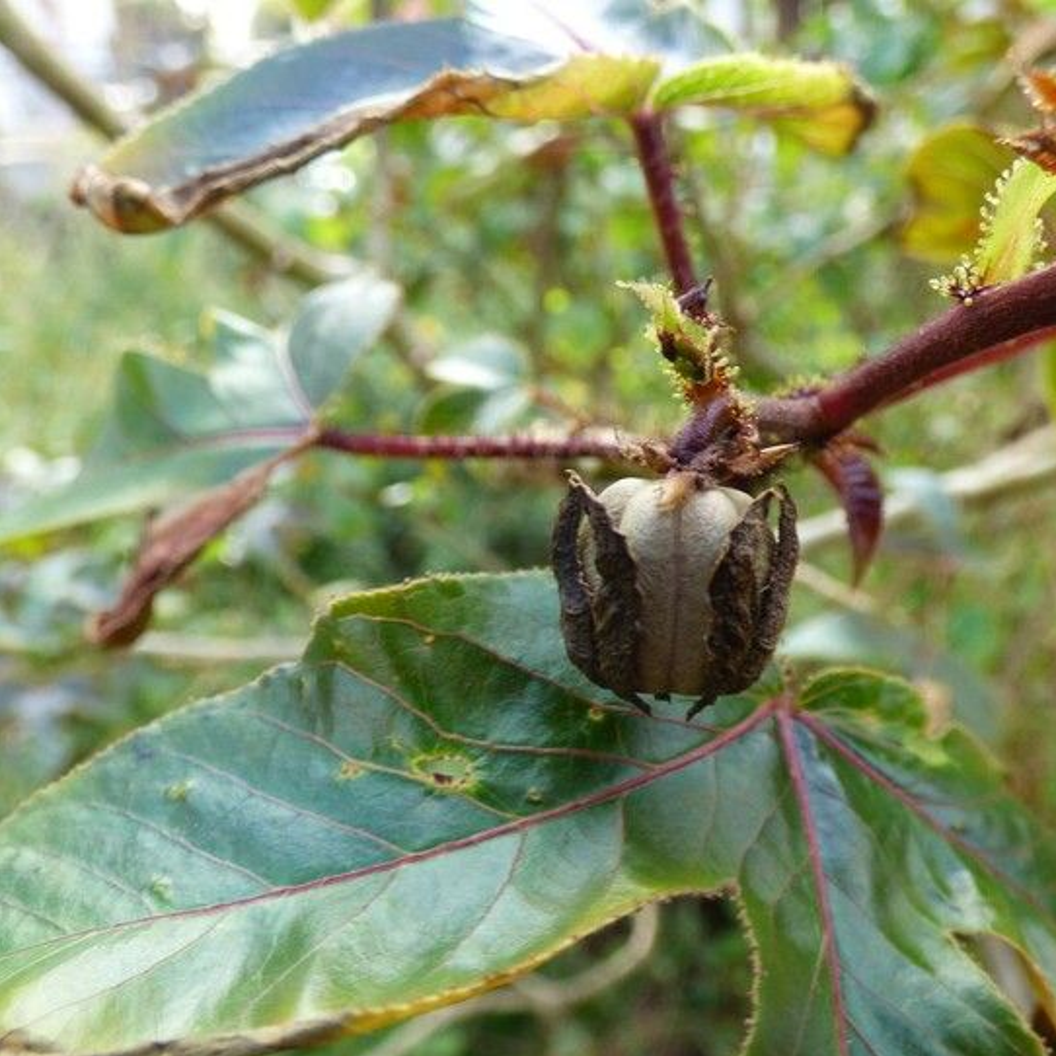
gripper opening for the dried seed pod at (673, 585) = 0.4 in
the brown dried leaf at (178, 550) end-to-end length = 0.8 in
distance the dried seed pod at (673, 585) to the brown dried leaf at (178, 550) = 1.8 in
